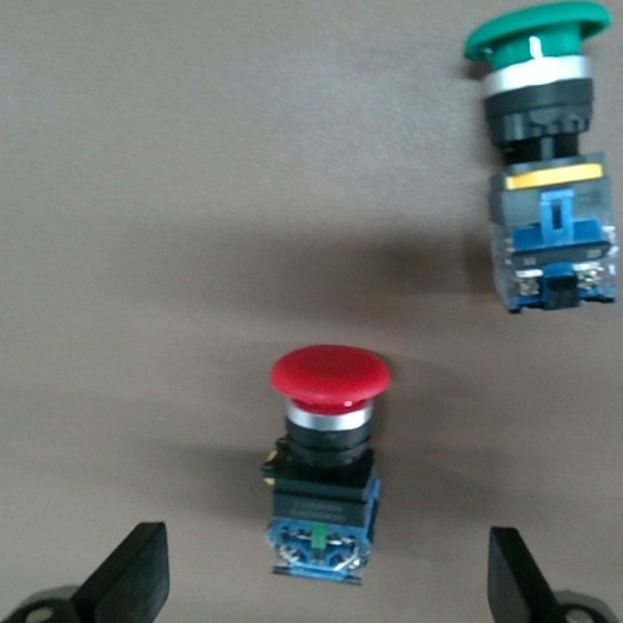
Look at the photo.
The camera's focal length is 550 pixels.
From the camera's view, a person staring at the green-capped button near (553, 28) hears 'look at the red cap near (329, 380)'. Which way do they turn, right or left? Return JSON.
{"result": "left"}

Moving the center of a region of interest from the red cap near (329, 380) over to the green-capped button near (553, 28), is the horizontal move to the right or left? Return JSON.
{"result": "right"}

